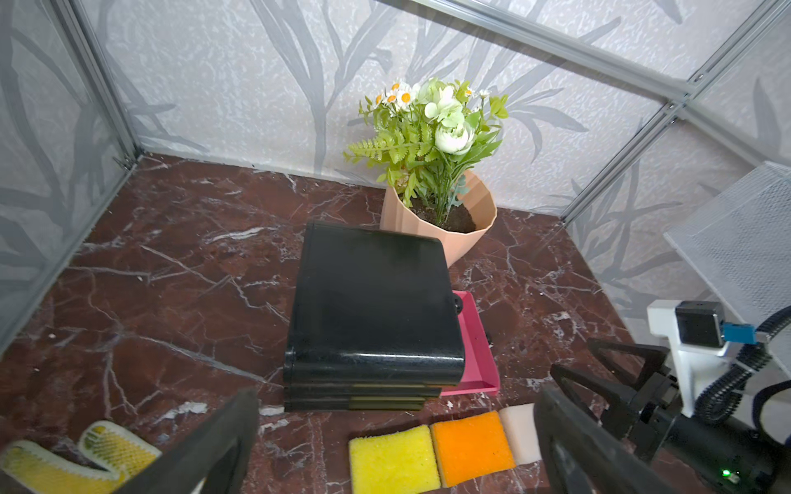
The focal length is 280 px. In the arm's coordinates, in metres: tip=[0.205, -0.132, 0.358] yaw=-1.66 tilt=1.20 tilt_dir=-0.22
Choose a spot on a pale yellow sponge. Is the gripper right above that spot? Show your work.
Pale yellow sponge: at (394, 462)
Going straight down, the gripper lands at: (311, 474)
Offset right in the image ≈ 0.103 m
Offset up in the image ≈ 0.012 m
Image right, in the arm's axes = (cos(yaw), sin(yaw)) = (cos(-1.66), sin(-1.66)) = (-0.089, -0.996)
Image up, in the arm's axes = (-sin(yaw), cos(yaw)) = (0.996, -0.089)
Move = offset right · image right + offset up · image up = 0.103 · (-0.089, -0.996) + 0.012 · (0.996, -0.089) = (0.003, -0.104) m
Goal = tip + move = (0.205, -0.132) + (0.003, -0.104) = (0.208, -0.236) m
Length of the move = √(0.003² + (-0.104)²) = 0.104 m
Lined up (within 0.02 m)? 0.104 ≥ 0.02, so no
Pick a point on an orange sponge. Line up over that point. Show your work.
Orange sponge: at (471, 443)
Going straight down, the gripper lands at: (311, 474)
Offset right in the image ≈ 0.221 m
Offset up in the image ≈ 0.034 m
Image right, in the arm's axes = (cos(yaw), sin(yaw)) = (cos(-1.66), sin(-1.66)) = (-0.089, -0.996)
Image up, in the arm's axes = (-sin(yaw), cos(yaw)) = (0.996, -0.089)
Move = offset right · image right + offset up · image up = 0.221 · (-0.089, -0.996) + 0.034 · (0.996, -0.089) = (0.014, -0.223) m
Goal = tip + move = (0.205, -0.132) + (0.014, -0.223) = (0.219, -0.355) m
Length of the move = √(0.014² + (-0.223)²) = 0.223 m
Already lined up (within 0.02 m)? 0.223 ≥ 0.02, so no
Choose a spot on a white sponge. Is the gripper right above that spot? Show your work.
White sponge: at (515, 415)
Going straight down, the gripper lands at: (311, 474)
Offset right in the image ≈ 0.304 m
Offset up in the image ≈ 0.070 m
Image right, in the arm's axes = (cos(yaw), sin(yaw)) = (cos(-1.66), sin(-1.66)) = (-0.089, -0.996)
Image up, in the arm's axes = (-sin(yaw), cos(yaw)) = (0.996, -0.089)
Move = offset right · image right + offset up · image up = 0.304 · (-0.089, -0.996) + 0.070 · (0.996, -0.089) = (0.043, -0.309) m
Goal = tip + move = (0.205, -0.132) + (0.043, -0.309) = (0.248, -0.441) m
Length of the move = √(0.043² + (-0.309)²) = 0.312 m
Lined up (within 0.02 m)? 0.312 ≥ 0.02, so no
